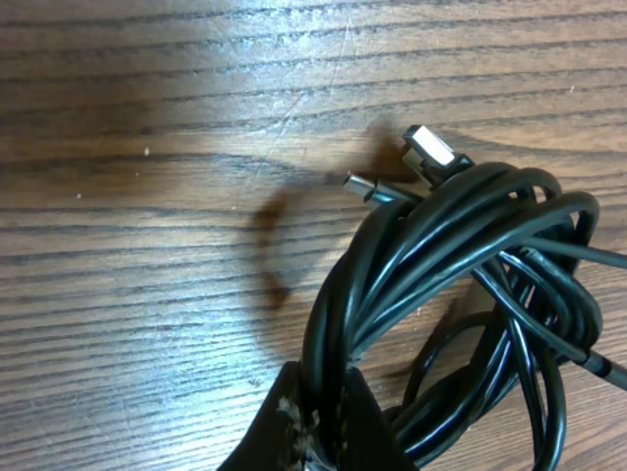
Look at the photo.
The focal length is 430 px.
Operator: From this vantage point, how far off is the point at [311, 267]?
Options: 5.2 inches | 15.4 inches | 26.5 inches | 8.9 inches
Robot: 5.2 inches
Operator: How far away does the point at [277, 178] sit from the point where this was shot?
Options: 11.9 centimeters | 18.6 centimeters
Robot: 11.9 centimeters
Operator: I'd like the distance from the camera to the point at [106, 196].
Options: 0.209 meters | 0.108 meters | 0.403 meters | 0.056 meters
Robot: 0.108 meters
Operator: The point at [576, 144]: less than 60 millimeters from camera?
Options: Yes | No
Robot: No
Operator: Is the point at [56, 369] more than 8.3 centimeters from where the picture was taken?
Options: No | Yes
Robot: Yes
